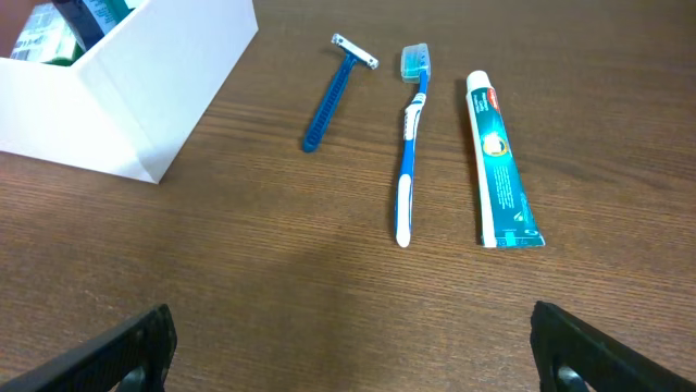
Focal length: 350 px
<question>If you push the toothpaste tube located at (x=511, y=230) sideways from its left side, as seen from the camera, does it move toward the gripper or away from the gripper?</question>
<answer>Away from the gripper.</answer>
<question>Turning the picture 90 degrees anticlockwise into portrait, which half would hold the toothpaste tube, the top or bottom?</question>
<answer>Top.</answer>
